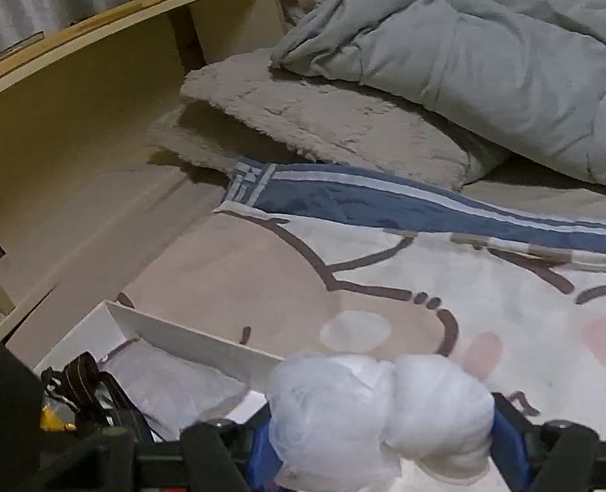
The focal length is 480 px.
[request] Distance between the wooden headboard shelf at pixel x=123, y=14 and the point at x=266, y=190 please
Round it.
[reply] 36 cm
[request] What's the z-distance of the fluffy beige pillow at pixel x=331, y=118 from the camera? Round it.
[reply] 57 cm
[request] what is distance of the grey duvet at pixel x=577, y=59 to the camera
Round it.
[reply] 49 cm
[request] which of the wooden headboard shelf at pixel x=123, y=14 and the point at x=598, y=102 does the camera see from farther away
[reply] the wooden headboard shelf at pixel x=123, y=14
[request] Based on this photo, what's the distance between the grey duvet at pixel x=577, y=59 and the point at x=509, y=257? Round it.
[reply] 30 cm
[request] So which is further, the point at x=272, y=179 or the point at x=509, y=257?
[reply] the point at x=272, y=179
